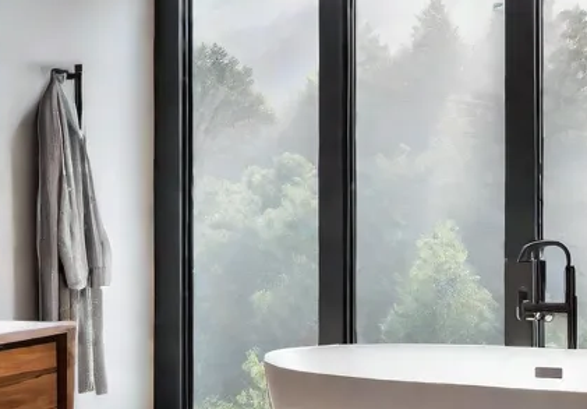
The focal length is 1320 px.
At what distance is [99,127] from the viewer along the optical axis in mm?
4801

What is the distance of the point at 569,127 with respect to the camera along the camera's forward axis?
458 cm

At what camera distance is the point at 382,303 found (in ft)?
16.0

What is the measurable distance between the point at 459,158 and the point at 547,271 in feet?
1.65

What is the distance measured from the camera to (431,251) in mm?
4795

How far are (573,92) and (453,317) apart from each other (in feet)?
2.96

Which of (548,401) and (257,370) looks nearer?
(548,401)

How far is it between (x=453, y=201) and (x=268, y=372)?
1.20 metres

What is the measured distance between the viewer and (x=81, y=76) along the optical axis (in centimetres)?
461

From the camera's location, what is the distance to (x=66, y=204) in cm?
439

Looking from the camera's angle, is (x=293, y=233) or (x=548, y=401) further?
(x=293, y=233)

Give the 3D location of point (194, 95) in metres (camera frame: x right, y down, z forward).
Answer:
(-0.39, -0.43, 5.16)

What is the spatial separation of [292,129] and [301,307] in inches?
26.4

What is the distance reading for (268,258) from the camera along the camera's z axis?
505 centimetres

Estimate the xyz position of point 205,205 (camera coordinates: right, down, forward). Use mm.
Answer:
(-342, 4, 5147)

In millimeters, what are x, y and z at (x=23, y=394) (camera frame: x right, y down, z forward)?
(-755, 527, 3716)

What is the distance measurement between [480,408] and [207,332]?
1878 millimetres

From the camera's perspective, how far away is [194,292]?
518cm

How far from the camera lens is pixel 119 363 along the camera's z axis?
195 inches

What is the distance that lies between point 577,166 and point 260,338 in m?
1.37

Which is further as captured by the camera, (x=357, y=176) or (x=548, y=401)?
(x=357, y=176)
